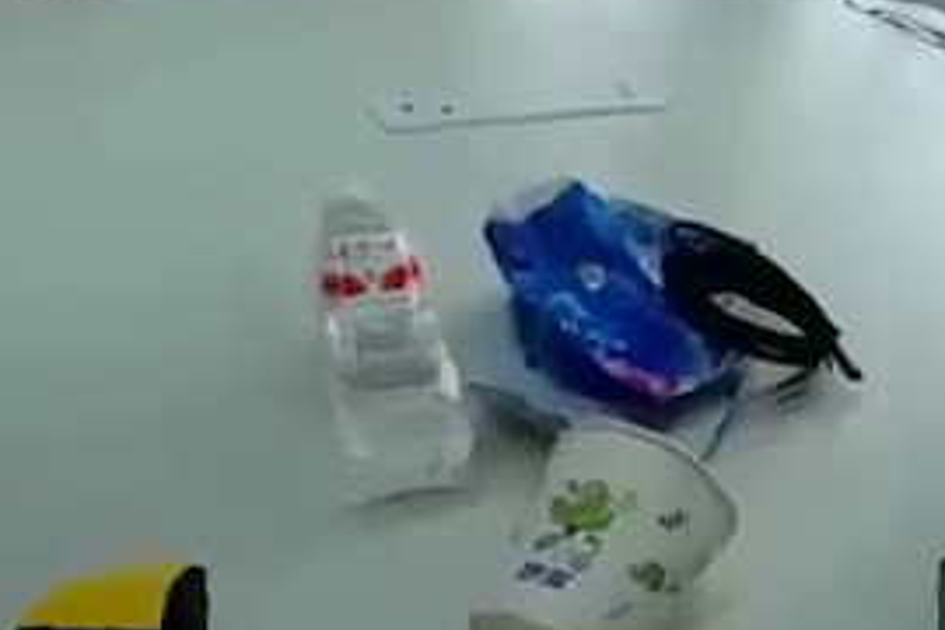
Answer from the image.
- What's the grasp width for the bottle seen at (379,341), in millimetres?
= 48
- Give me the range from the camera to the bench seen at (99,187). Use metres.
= 0.42
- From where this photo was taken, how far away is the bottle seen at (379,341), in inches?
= 11
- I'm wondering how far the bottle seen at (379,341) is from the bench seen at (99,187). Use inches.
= 11
